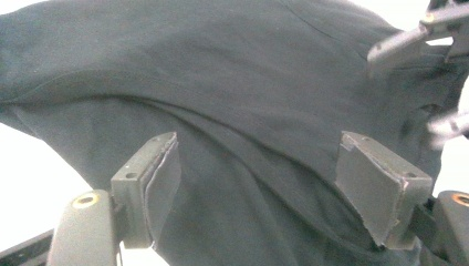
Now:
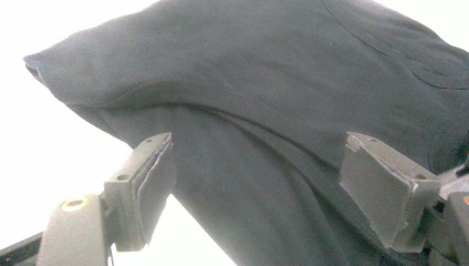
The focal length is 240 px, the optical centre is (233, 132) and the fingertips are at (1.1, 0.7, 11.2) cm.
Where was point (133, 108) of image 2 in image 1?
[53, 101]
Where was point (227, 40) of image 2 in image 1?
[165, 26]
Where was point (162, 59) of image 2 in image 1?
[89, 47]
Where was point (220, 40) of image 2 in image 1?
[157, 26]
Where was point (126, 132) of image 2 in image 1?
[43, 129]
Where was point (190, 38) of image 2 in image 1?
[124, 25]
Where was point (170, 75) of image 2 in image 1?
[97, 64]
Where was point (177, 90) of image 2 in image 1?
[106, 80]
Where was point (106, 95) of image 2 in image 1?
[16, 88]
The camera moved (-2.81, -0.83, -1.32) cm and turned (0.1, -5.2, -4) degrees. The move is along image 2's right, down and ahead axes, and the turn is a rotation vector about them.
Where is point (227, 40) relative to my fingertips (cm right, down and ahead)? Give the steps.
In image 1: (165, 26)
Lens distortion: small
Corrected for the turn = (165, 26) rotated by (-0.1, 5.2, 4) degrees = (195, 25)
Parallax in x = 195 - 227 = -32 px
Pixels from centre = 195 - 233 = -38 px
Depth = (focal length · move right - pixels from centre · move ahead) / parallax = (240 · (-2.81) - (-38) · (-1.32)) / (-32) = (-674.4 - 50.16) / (-32) = -724.56 / (-32) = 22.6 cm
Right of the camera = (x - centre x) · depth / focal length = (227 - 233) · 22.6 / 240 = -0.6 cm
Down from the camera = (y - centre y) · depth / focal length = (40 - 132) · 22.6 / 240 = -8.7 cm
From the fingertips = (right, down, depth) - fingertips = (-0.6, -8.7, 22.6) - (1.1, 0.7, 11.2) = (-1.7, -9.4, 11.4) cm
Between the fingers? no
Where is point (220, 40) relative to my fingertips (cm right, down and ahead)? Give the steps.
In image 1: (157, 26)
Lens distortion: small
Corrected for the turn = (157, 26) rotated by (-0.1, 5.2, 4) degrees = (188, 25)
Parallax in x = 188 - 220 = -32 px
Pixels from centre = 188 - 233 = -45 px
Depth = (focal length · move right - pixels from centre · move ahead) / parallax = (240 · (-2.81) - (-45) · (-1.32)) / (-32) = (-674.4 - 59.4) / (-32) = -733.8 / (-32) = 22.9 cm
Right of the camera = (x - centre x) · depth / focal length = (220 - 233) · 22.9 / 240 = -1.2 cm
Down from the camera = (y - centre y) · depth / focal length = (40 - 132) · 22.9 / 240 = -8.8 cm
From the fingertips = (right, down, depth) - fingertips = (-1.2, -8.8, 22.9) - (1.1, 0.7, 11.2) = (-2.3, -9.5, 11.7) cm
Between the fingers? no
